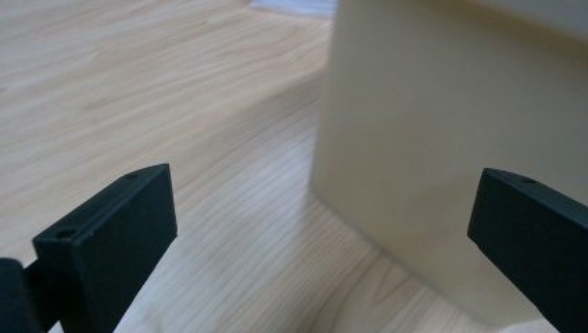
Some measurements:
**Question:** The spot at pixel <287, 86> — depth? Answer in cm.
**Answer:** 25.3 centimeters

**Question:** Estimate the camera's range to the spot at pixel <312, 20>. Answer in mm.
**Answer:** 332 millimeters

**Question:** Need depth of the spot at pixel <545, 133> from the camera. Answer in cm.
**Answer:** 8.0 centimeters

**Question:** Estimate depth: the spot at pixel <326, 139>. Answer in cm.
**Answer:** 16.1 centimeters

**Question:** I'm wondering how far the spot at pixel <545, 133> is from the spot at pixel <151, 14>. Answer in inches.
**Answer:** 13.6 inches

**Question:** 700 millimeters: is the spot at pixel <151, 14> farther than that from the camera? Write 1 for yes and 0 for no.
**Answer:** 0

